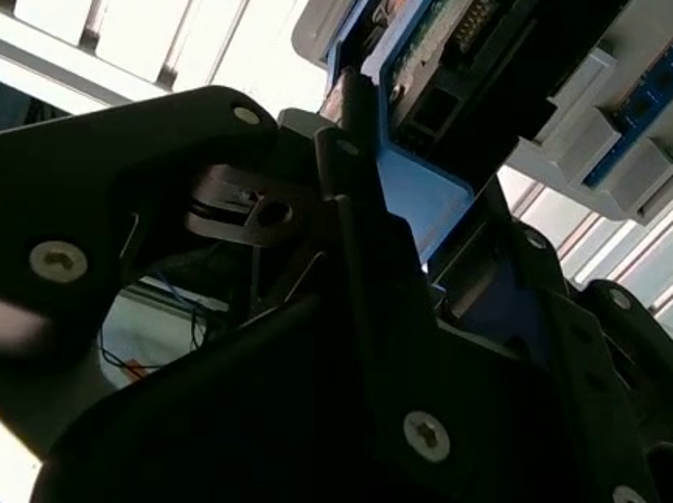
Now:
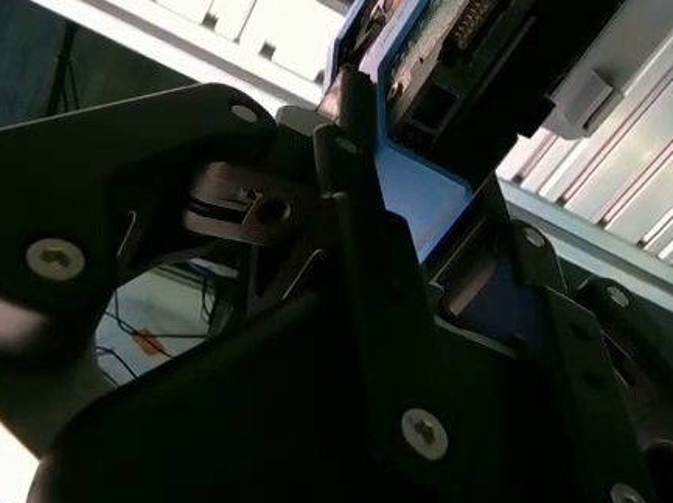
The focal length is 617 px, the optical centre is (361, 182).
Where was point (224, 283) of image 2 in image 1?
[214, 316]
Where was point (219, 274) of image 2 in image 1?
[209, 307]
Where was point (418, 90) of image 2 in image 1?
moved
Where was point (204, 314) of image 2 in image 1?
[194, 345]
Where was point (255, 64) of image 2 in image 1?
hidden
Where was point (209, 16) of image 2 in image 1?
[165, 70]
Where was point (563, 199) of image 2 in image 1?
hidden
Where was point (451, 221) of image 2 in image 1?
moved
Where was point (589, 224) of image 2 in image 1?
hidden
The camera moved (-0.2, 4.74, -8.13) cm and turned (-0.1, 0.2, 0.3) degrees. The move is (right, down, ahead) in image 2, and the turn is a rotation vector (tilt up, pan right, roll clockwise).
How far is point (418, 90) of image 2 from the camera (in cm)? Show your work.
Same point in image 1: it moved, so can't triangulate
Depth ≈ 13.0 cm
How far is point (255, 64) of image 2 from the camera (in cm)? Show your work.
Same point in image 1: hidden, so can't triangulate
Depth ≈ 40.1 cm
